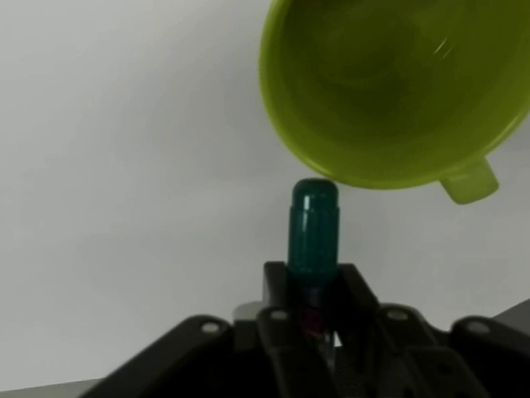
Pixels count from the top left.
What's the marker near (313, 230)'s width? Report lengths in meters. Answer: approximately 0.016 meters
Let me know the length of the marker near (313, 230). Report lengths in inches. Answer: approximately 1.4 inches
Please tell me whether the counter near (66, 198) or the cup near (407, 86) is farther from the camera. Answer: the counter
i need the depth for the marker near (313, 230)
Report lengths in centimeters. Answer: approximately 15.6 centimeters
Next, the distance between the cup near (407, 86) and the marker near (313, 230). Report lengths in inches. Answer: approximately 4.4 inches
